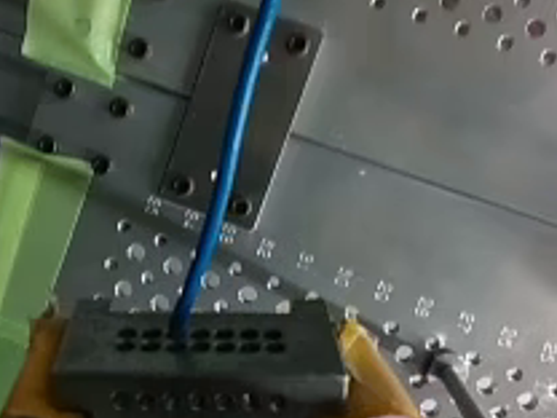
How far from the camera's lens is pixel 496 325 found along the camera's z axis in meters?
0.39

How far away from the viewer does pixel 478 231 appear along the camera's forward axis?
15.44 inches

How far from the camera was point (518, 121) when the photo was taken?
388mm

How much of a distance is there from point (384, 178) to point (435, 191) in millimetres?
24

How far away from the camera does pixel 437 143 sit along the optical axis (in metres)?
0.39

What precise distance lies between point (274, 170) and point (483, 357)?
133 millimetres

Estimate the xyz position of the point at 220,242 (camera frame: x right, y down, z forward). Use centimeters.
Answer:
(-2.8, 1.7, 39.7)

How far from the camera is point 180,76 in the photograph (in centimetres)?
39.3

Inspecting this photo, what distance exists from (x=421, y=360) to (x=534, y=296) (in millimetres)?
60

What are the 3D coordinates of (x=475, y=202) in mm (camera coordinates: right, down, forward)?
(91, -3, 392)

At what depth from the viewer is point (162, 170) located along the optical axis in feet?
1.30

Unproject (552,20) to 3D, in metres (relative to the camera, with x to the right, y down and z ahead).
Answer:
(0.123, -0.085, 0.385)

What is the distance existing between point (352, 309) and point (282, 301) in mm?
34

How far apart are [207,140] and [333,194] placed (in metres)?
0.07

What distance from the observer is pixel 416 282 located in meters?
0.40

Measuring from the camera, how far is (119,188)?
398 mm

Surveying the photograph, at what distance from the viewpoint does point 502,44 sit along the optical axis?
390mm

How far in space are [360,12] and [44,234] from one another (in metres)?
0.19
